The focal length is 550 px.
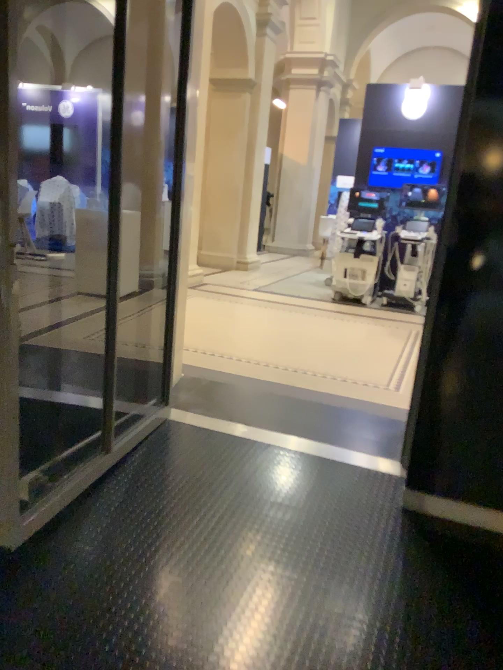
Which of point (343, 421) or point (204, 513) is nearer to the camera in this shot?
point (204, 513)

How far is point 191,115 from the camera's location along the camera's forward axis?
2.91 m

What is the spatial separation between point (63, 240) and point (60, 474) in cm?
105

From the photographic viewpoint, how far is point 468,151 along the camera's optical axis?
7.04 feet

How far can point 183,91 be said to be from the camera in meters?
2.86

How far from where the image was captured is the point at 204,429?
3.12 m

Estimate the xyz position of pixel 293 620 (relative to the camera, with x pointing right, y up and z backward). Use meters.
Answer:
(0.14, -0.97, -1.83)

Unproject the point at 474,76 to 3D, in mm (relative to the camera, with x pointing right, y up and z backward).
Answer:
(855, 963, -2113)

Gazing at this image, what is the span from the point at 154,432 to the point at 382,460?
4.02 ft

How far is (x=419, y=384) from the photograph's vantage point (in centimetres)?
260

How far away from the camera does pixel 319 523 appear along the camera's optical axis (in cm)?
235

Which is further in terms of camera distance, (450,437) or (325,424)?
(325,424)

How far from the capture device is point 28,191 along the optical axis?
5.85ft

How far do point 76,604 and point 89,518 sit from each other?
47cm

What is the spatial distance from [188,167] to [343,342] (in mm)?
2348

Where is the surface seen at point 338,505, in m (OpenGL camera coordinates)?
(0.39, -0.80, -2.49)

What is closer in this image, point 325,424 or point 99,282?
point 99,282

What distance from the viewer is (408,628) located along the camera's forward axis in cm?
183

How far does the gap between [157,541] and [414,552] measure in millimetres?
1023

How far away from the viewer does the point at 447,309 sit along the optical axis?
92.6 inches

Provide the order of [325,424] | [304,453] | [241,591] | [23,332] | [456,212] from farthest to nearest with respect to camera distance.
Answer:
[325,424] → [304,453] → [456,212] → [241,591] → [23,332]

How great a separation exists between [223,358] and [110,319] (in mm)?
2055

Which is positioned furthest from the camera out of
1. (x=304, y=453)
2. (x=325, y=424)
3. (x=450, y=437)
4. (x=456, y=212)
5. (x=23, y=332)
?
(x=325, y=424)
